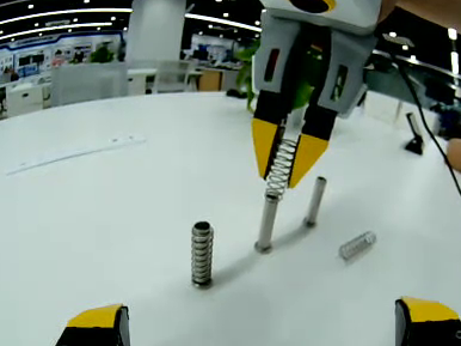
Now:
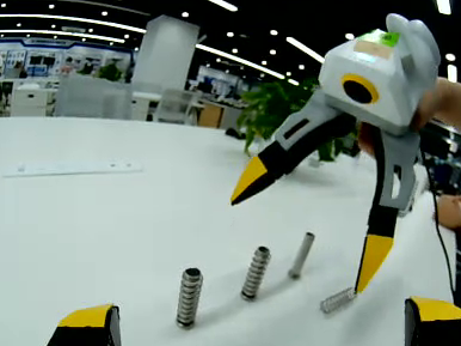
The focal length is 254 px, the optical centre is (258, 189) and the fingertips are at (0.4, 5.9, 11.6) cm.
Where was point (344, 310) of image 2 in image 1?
[363, 255]
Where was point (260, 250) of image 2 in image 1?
[269, 198]
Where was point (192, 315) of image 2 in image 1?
[207, 273]
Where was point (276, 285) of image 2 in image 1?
[291, 235]
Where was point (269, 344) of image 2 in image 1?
[288, 296]
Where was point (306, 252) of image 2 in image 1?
[319, 197]
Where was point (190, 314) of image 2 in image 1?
[205, 272]
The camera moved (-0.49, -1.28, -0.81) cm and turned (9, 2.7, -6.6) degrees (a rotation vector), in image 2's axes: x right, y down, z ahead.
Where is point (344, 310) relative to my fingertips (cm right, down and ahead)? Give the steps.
Match in image 1: (363, 255)
Lens distortion: too large to triangulate
Estimated depth ≈ 24.9 cm
Right of the camera ≈ 9.5 cm
Down from the camera ≈ 13.5 cm
From the fingertips = (right, down, depth) − fingertips = (9.5, 13.5, 24.9) − (0.4, 5.9, 11.6) = (9.1, 7.6, 13.3) cm
Between the fingers? no
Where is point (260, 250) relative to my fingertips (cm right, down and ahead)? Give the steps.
Match in image 1: (269, 198)
Lens distortion: too large to triangulate
Estimated depth ≈ 22.7 cm
Right of the camera = (x − centre x) × depth / focal length = (260 − 258) × 22.7 / 254 = 0.2 cm
Down from the camera = (y − centre y) × depth / focal length = (250 − 189) × 22.7 / 254 = 5.5 cm
From the fingertips = (right, down, depth) − fingertips = (0.2, 5.5, 22.7) − (0.4, 5.9, 11.6) = (-0.2, -0.4, 11.1) cm
Between the fingers? no
